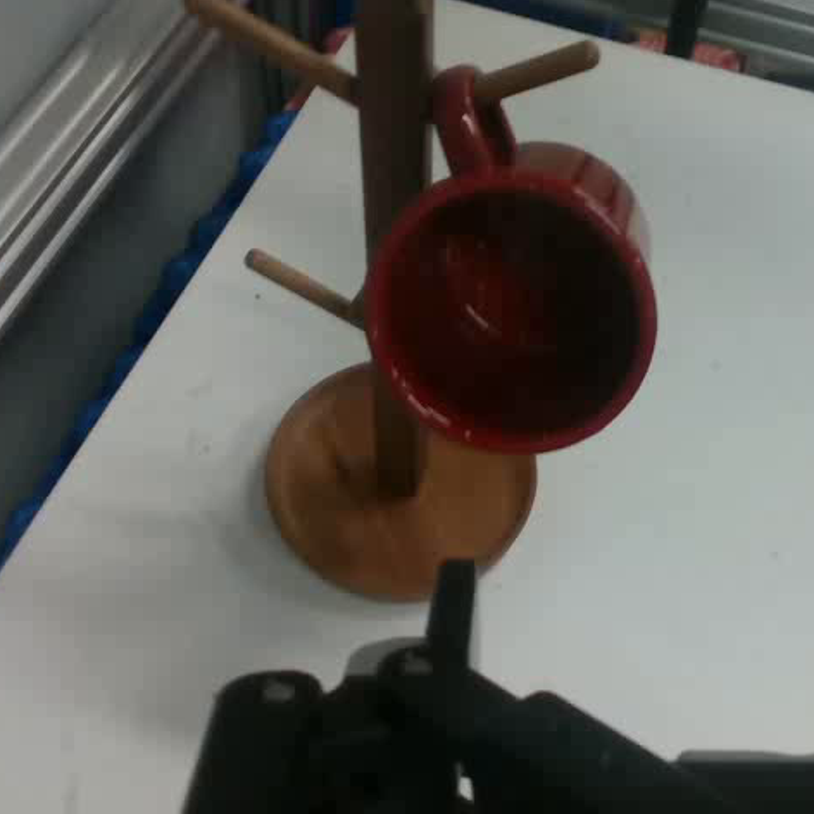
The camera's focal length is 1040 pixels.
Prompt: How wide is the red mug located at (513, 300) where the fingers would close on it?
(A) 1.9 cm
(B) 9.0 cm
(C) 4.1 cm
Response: B

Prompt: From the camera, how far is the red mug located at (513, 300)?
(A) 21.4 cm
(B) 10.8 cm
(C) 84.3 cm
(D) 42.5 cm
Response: D

